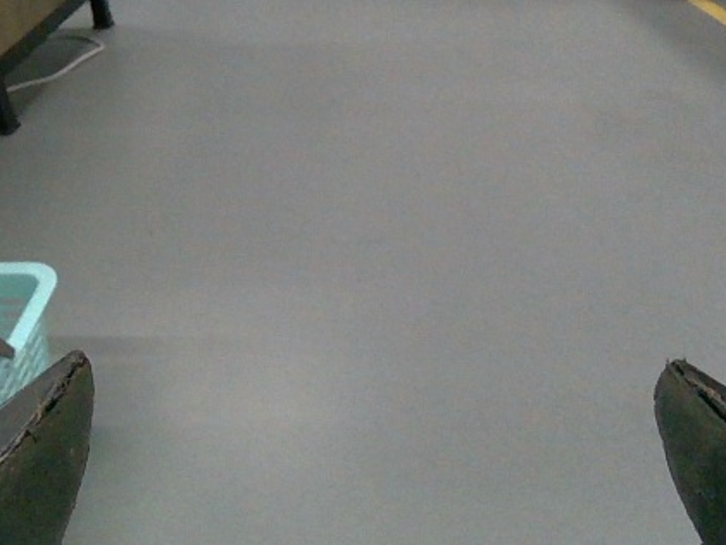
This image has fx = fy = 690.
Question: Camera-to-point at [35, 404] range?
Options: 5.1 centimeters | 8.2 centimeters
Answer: 8.2 centimeters

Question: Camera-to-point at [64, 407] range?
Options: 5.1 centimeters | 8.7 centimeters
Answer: 8.7 centimeters

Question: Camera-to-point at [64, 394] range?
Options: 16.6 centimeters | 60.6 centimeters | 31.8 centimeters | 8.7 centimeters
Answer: 8.7 centimeters

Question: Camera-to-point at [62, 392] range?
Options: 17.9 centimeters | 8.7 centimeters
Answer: 8.7 centimeters

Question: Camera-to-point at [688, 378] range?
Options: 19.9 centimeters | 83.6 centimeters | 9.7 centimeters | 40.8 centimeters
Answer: 9.7 centimeters

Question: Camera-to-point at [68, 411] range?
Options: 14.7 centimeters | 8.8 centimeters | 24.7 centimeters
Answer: 8.8 centimeters

